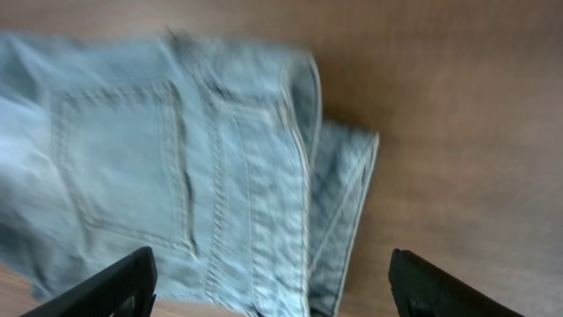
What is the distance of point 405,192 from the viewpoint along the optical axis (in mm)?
186

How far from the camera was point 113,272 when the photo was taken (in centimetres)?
7.2

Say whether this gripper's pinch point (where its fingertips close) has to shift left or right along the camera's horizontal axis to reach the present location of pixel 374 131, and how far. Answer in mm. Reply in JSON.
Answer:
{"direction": "right", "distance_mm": 62}

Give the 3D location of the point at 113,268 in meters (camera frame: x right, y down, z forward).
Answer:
(-0.043, 0.029, 0.074)

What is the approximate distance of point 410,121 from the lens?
0.177 meters

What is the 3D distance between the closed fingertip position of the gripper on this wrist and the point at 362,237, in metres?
0.123

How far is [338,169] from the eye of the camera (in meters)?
0.177

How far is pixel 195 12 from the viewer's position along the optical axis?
8.14 inches

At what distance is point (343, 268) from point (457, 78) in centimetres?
14.5

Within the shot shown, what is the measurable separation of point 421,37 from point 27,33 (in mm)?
334

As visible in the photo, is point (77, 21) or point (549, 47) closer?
point (549, 47)

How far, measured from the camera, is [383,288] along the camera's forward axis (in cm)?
20.3

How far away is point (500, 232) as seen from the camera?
0.173 metres

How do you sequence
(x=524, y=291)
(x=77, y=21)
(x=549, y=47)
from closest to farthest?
(x=549, y=47) → (x=524, y=291) → (x=77, y=21)

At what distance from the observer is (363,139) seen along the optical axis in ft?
0.573

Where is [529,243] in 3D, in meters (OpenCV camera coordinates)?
(0.150, 0.051, 0.169)

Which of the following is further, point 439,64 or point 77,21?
point 77,21

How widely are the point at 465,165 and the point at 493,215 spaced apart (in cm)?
3.5

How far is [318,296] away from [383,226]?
0.074 meters

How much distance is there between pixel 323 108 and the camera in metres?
0.192

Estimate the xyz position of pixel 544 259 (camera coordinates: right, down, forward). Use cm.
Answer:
(15.8, 6.0, 16.8)

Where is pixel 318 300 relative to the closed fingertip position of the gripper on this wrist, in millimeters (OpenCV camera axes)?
(30, 73, 120)

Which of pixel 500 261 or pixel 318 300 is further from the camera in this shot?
pixel 318 300

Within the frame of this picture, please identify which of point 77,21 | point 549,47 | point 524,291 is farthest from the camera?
point 77,21

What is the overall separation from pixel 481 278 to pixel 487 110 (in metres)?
0.107

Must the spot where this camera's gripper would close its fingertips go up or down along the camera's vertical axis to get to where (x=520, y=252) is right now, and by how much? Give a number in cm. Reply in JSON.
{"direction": "down", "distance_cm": 2.3}

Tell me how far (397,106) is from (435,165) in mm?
44
